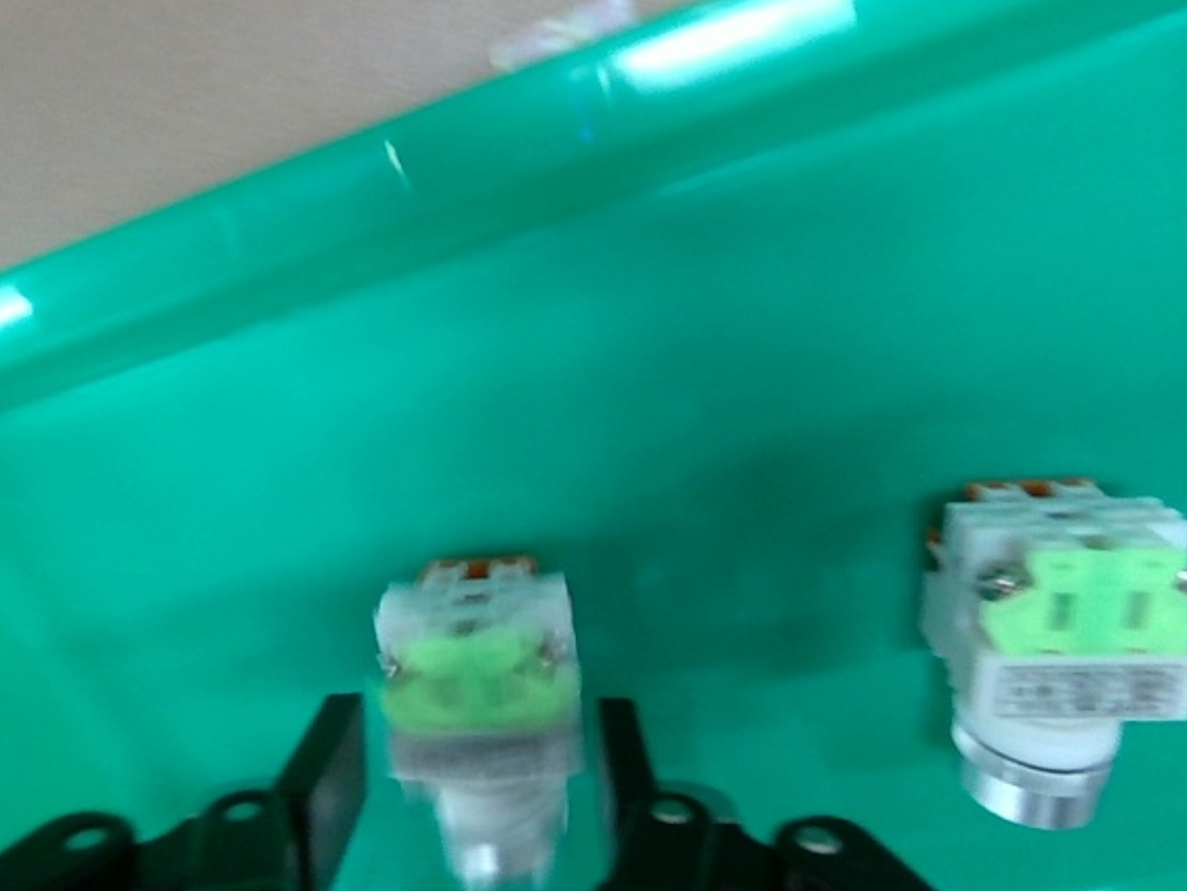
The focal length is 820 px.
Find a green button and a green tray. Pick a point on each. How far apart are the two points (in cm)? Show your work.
Green button: pixel (475, 688), depth ~ 15.0 cm
Green tray: pixel (734, 343), depth ~ 16.0 cm
Difference across the image ~ 8.2 cm
Depth difference = 16.0 - 15.0 = 1.0 cm
Total distance = sqrt(difference across the image**2 + depth difference**2) = sqrt(8.2**2 + 1.0**2) = 8.3 cm
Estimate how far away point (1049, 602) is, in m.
0.14
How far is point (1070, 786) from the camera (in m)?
0.16
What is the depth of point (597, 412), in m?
0.17
